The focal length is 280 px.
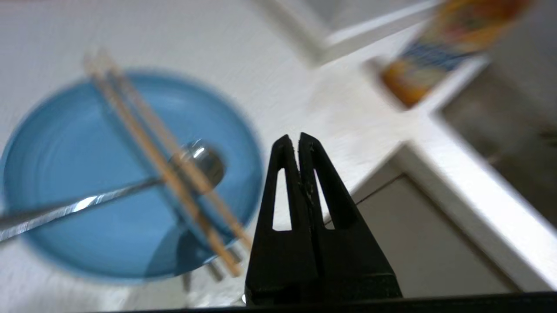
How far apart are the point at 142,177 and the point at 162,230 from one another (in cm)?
5.4

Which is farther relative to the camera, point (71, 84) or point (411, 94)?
point (411, 94)

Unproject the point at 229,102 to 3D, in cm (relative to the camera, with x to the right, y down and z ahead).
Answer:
(-4.8, -5.7, 28.5)

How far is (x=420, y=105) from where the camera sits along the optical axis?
390mm

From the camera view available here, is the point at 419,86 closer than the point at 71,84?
No

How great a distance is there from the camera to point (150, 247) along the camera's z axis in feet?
0.764

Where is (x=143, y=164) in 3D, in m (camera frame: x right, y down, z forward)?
(-0.125, 0.005, 0.264)

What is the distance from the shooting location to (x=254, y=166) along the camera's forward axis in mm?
277

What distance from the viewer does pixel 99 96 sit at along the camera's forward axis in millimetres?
268

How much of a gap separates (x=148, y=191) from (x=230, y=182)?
0.074 meters

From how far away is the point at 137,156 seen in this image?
0.267m

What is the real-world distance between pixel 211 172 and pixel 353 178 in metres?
0.147

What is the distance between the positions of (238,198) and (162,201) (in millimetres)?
67

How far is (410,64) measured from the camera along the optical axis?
37.3cm

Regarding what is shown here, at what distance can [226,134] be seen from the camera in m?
0.287

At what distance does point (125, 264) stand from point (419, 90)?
38.7 centimetres

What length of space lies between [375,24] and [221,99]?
265 millimetres

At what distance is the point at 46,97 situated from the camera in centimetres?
26.4

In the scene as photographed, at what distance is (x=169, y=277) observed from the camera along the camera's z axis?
0.211m

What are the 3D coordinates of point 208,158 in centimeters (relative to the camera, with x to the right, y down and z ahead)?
(-6.4, -0.1, 26.5)
